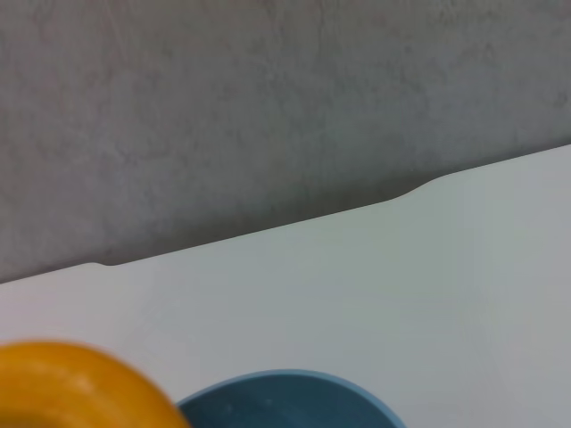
The distance from the camera to the spot at pixel <285, 173> minus the distance to the spot at pixel <389, 343> comes out to 0.193 meters.
Between the spot at pixel <306, 187> and the spot at pixel <495, 215>, the object deeper in the scene is the spot at pixel <306, 187>.
Measured from the camera, the spot at pixel <548, 235> is 0.378 meters away.
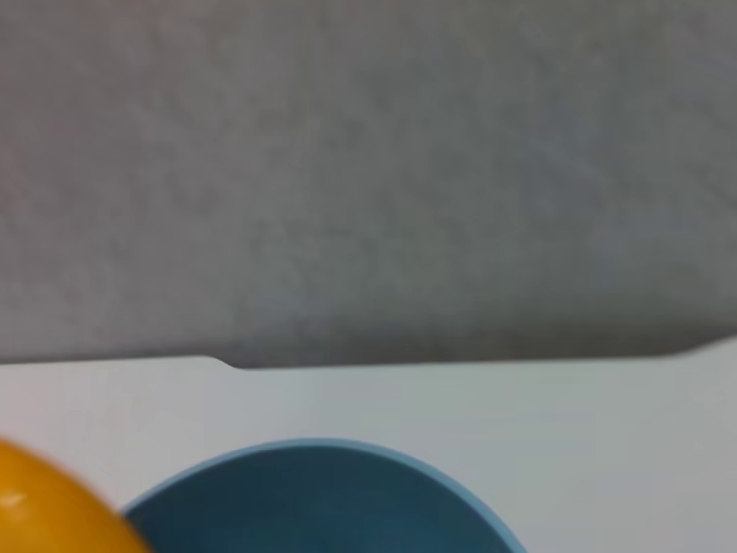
Between the spot at pixel <98, 321> and the spot at pixel <599, 107>, the object deeper in the scene is the spot at pixel <98, 321>.
Measured from the camera, the spot at pixel <646, 15> is 0.407 meters away.
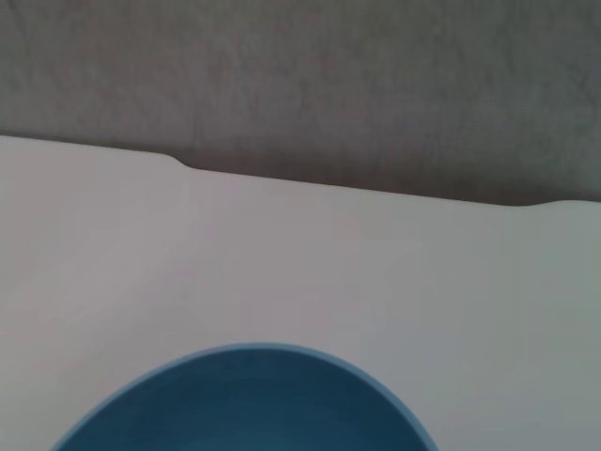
Between the spot at pixel <246, 169> and the spot at pixel <544, 101>, the object deeper in the scene is the spot at pixel <246, 169>.
Measured from the camera, the spot at pixel <299, 95> is 0.528 meters away.
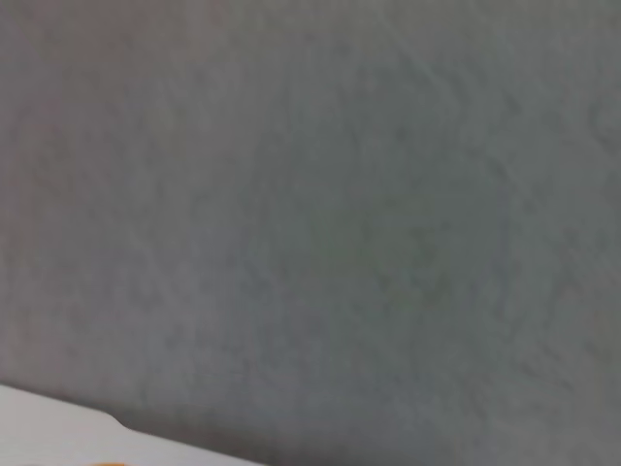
Measured from the camera, the spot at pixel <298, 329> is 0.598 meters away.
